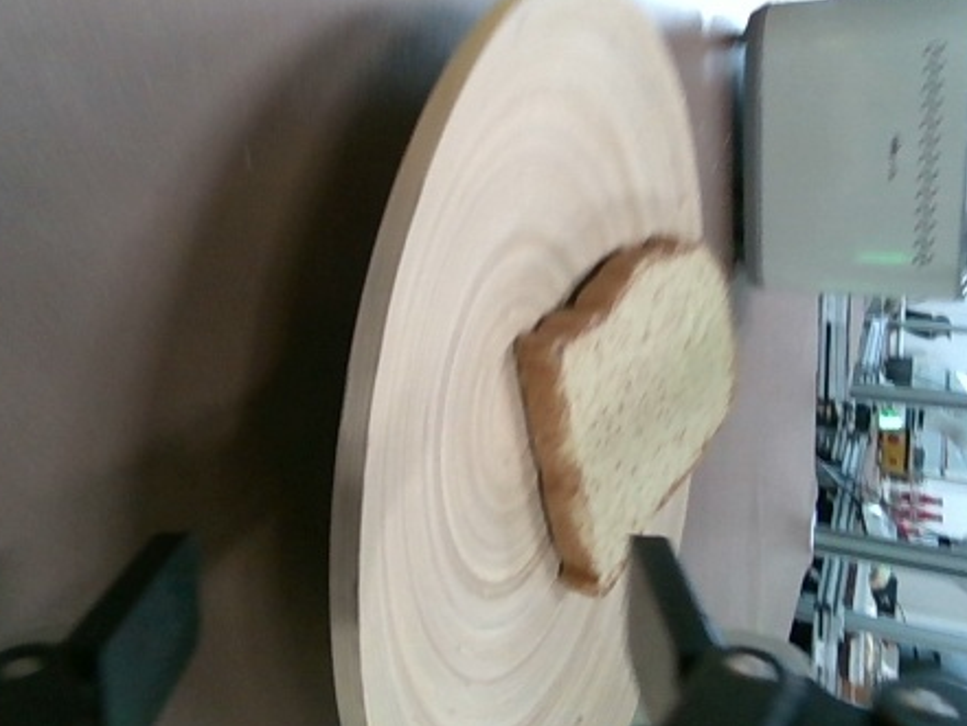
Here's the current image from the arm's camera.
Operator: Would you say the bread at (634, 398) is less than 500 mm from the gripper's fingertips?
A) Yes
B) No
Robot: A
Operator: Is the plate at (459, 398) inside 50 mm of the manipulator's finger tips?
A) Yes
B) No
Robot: B
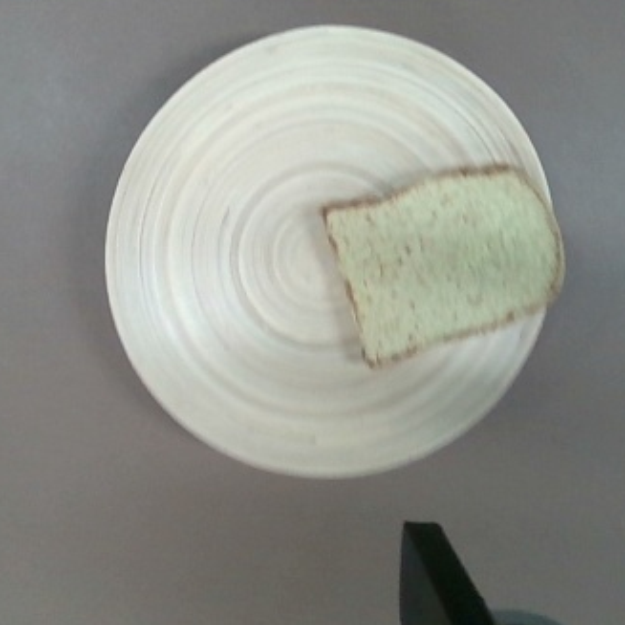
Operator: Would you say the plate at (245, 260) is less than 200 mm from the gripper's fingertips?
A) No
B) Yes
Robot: A
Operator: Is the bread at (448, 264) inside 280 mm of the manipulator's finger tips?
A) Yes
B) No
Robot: B
